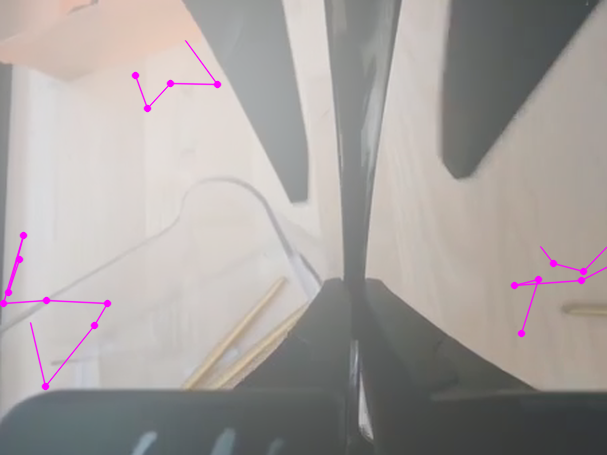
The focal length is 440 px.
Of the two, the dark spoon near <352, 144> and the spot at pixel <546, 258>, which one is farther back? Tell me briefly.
I'd go with the spot at pixel <546, 258>.
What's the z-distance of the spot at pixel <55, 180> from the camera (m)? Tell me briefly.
I'd estimate 0.379 m.
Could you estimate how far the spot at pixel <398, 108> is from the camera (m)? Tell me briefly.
Approximately 0.274 m.
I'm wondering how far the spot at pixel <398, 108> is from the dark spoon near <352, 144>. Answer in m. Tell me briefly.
About 0.202 m.
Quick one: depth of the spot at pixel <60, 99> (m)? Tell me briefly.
I'd say 0.391 m.
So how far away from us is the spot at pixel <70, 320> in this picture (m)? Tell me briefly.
Its depth is about 0.349 m.
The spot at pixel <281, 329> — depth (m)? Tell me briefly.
About 0.281 m from the camera.
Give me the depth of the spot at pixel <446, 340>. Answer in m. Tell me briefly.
I'd estimate 0.072 m.
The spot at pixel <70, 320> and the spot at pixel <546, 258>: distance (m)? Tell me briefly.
Close to 0.344 m.
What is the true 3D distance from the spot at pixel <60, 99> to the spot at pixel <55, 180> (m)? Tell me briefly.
About 0.075 m.
